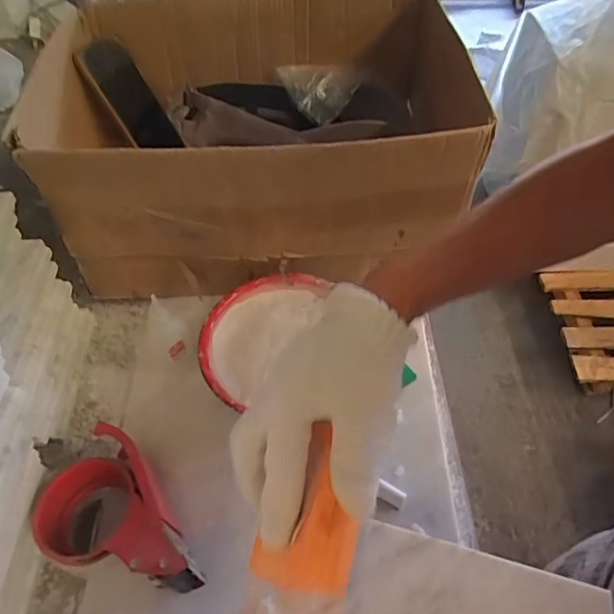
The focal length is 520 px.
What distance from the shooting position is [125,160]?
17.64 inches

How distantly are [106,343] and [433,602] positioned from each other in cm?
43.0

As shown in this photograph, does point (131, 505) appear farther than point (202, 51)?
No

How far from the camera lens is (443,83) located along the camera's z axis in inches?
35.26

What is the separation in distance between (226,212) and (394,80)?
0.497 metres

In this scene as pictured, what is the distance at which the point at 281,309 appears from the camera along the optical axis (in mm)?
548

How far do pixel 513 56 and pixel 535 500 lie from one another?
3.686 ft

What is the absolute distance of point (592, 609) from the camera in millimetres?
286

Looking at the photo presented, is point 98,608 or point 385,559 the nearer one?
point 385,559

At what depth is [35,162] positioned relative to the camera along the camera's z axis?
0.443m

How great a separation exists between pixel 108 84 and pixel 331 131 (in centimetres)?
42.5

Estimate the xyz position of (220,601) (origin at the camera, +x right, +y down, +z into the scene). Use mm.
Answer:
(-68, 231, 406)

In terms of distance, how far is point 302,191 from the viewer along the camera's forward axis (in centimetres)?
48.6

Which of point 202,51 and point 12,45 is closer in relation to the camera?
point 202,51

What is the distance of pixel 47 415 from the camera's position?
19.03 inches

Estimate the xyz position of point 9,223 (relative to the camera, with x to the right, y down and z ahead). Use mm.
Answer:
(-272, -76, 469)

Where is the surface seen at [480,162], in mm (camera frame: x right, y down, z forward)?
(159, -132, 484)

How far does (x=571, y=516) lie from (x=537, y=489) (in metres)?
0.084

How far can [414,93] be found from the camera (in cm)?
90.4

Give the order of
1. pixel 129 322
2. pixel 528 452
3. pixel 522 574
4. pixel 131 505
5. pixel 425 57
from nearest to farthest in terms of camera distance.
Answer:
pixel 522 574 → pixel 131 505 → pixel 129 322 → pixel 425 57 → pixel 528 452

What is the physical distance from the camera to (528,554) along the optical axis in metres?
1.158

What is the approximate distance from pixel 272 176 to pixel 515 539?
1.077 meters

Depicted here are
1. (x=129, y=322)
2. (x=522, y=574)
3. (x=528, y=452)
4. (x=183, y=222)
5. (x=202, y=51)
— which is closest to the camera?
(x=522, y=574)
